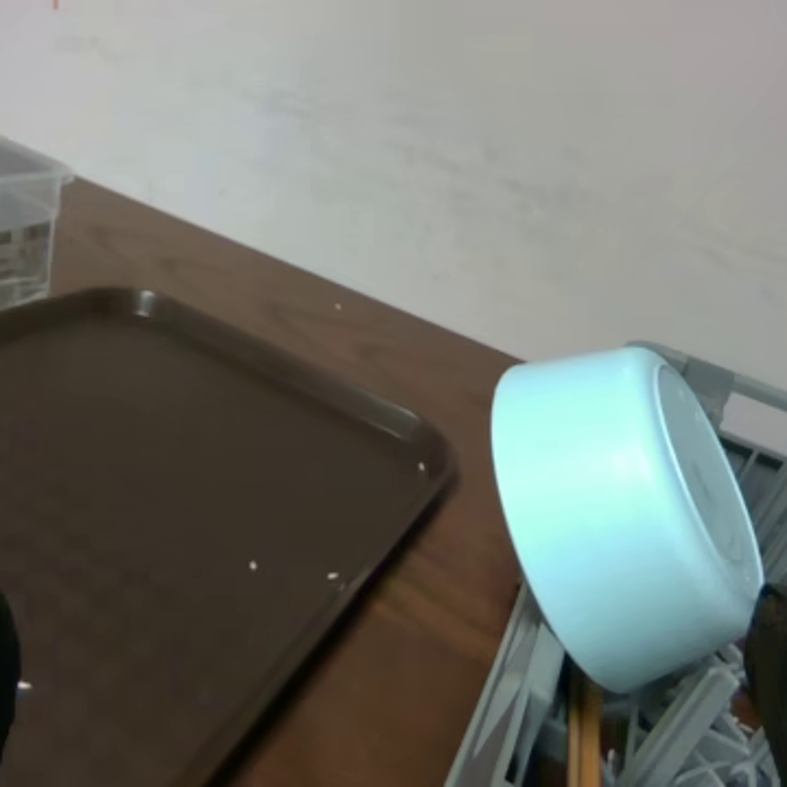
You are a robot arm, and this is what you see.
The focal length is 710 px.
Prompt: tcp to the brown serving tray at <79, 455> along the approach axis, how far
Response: 25.5 cm

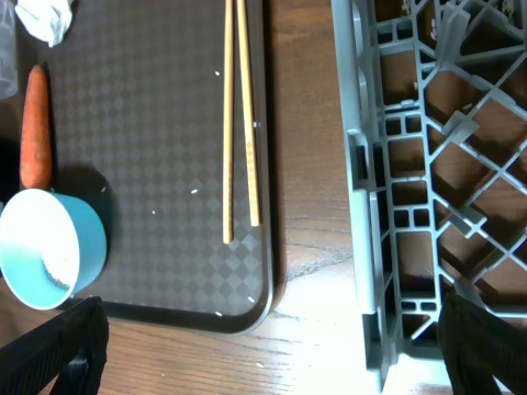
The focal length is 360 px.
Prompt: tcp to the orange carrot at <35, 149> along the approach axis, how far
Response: 29.3 cm

